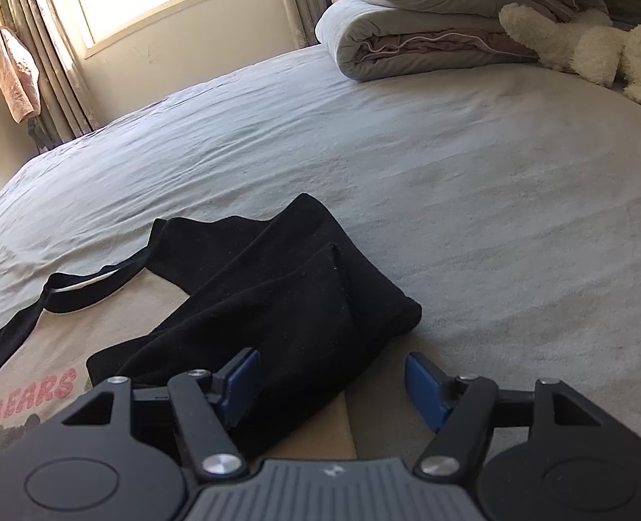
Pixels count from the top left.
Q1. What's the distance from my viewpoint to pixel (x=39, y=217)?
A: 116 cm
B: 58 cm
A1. B

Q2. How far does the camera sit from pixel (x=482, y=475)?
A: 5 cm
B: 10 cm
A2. A

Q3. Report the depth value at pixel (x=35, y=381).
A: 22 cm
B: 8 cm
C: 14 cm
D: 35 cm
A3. A

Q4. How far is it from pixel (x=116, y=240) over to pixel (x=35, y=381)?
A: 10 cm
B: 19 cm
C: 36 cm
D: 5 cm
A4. B

